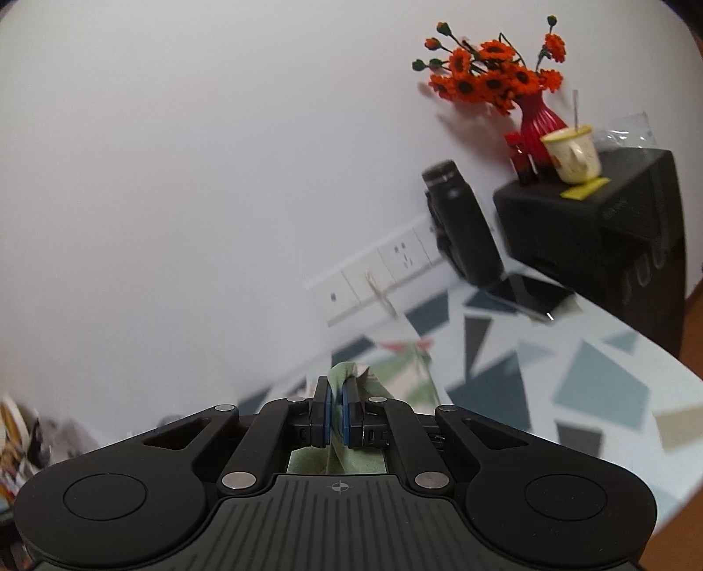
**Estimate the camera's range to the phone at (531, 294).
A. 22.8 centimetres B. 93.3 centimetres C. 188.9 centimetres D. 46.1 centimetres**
D

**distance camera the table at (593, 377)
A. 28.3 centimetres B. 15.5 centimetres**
A

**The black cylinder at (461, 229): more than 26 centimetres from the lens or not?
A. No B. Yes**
B

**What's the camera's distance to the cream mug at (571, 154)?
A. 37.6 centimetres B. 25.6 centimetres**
A

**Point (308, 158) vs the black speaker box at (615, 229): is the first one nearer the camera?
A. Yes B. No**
B

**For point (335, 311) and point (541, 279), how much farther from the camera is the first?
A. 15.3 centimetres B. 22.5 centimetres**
B

